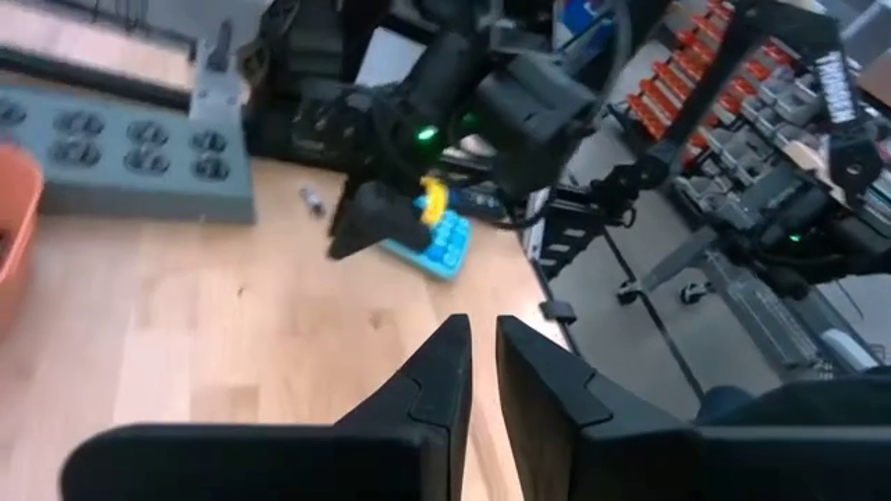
The power strip is on the left or the right of the end effector?
=> Left
hmm, the orange bin at pixel <22, 189>... left of my hand or right?
=> Left
how far forward along the gripper's axis is the power strip relative to the finger tips
=> 30.8 cm
How far forward until the jaws are level with the orange bin at pixel <22, 189>?
=> 21.6 cm
